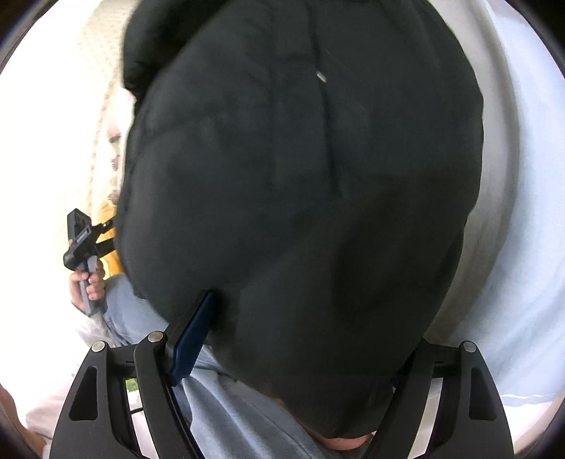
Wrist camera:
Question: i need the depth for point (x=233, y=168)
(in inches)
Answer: around 4.3 inches

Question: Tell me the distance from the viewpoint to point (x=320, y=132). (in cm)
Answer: around 8.9 centimetres

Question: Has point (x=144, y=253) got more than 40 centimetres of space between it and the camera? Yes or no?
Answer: no

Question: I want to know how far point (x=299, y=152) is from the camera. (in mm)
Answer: around 94 millimetres

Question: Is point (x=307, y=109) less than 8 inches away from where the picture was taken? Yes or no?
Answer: yes

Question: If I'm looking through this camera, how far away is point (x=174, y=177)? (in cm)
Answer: around 13.1 centimetres

